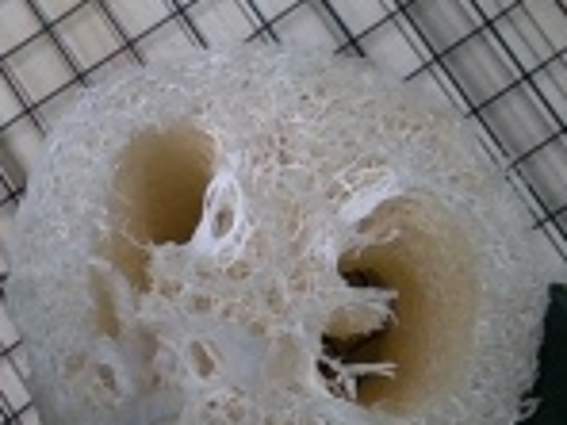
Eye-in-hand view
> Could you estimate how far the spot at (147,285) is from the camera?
about 3.6 inches
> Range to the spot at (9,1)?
about 6.9 inches
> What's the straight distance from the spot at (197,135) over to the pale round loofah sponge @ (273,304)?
about 0.8 inches
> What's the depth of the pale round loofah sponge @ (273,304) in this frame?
about 3.7 inches
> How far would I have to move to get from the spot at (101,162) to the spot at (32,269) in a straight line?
about 0.6 inches
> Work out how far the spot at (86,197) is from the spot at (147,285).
about 0.6 inches
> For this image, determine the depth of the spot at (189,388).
about 3.5 inches
